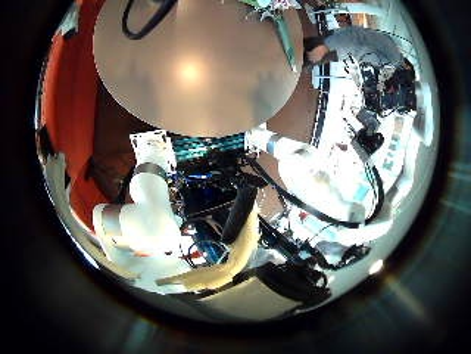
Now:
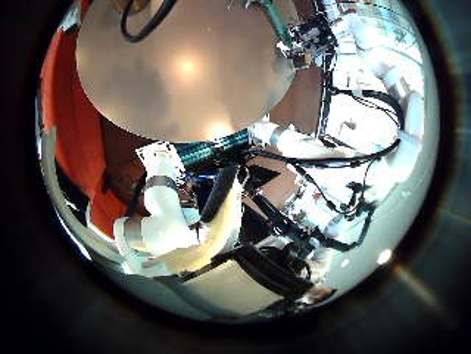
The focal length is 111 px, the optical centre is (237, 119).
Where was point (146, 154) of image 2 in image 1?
[140, 141]
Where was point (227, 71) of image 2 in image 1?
[234, 74]
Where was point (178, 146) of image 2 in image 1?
[174, 140]
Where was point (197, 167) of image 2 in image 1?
[189, 166]
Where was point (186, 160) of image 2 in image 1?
[179, 155]
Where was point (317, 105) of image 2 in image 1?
[310, 125]
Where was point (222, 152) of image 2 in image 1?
[217, 154]
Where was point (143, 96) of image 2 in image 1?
[152, 80]
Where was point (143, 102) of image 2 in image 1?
[151, 86]
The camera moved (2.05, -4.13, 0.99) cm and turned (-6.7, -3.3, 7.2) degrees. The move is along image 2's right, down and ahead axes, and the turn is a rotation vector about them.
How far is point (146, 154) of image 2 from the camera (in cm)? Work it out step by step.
Match in image 1: (140, 141)
Lens distortion: too large to triangulate
Depth by eye ≈ 30.5 cm
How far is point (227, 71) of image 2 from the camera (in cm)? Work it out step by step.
Match in image 1: (234, 74)
Lens distortion: small
With the camera's turn undone = (234, 74) rotated by (6.7, 3.3, -7.2) degrees = (234, 59)
Disparity in y = 59 - 71 = -12 px
Pixels from centre = 59 - 119 = -60 px
Depth = (focal length · move down - pixels from centre · move ahead) / disparity = (111 · (-4.13) - (-60) · 0.99) / (-12) = (-458.43 - (-59.4)) / (-12) = -399.03 / (-12) = 33.3 cm
